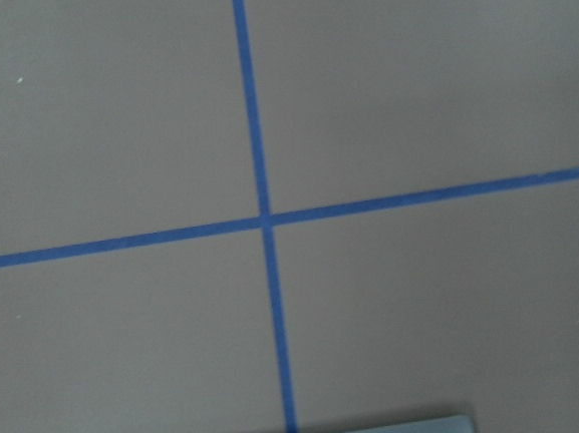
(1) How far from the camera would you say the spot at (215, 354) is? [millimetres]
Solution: 399 mm
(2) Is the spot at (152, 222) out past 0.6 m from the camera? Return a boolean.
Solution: false
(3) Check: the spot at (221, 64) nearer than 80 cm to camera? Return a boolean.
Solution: true
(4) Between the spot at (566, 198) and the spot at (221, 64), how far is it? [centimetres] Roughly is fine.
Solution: 32 cm
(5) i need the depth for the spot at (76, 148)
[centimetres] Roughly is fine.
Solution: 40 cm
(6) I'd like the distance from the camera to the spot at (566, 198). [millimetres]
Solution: 400 mm
